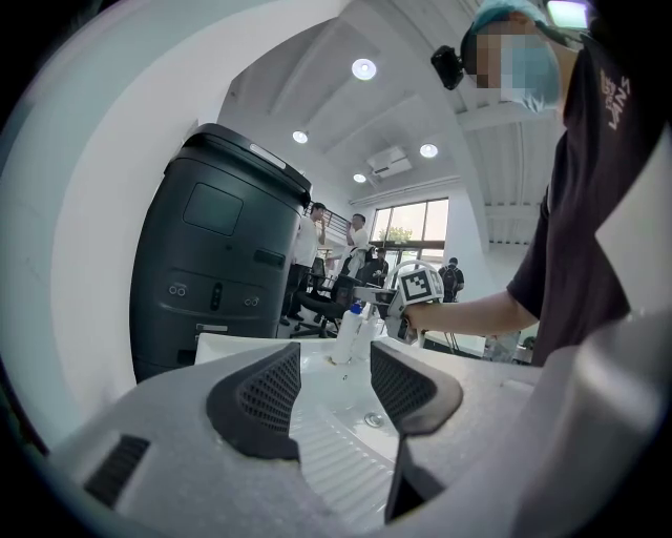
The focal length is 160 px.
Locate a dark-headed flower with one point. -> I can't answer that: there isn't a dark-headed flower in the photo.
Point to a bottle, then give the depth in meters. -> x=350, y=330, 0.40 m
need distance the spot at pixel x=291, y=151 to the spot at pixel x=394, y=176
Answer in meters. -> 3.99 m
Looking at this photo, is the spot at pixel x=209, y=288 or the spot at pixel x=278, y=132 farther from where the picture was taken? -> the spot at pixel x=278, y=132
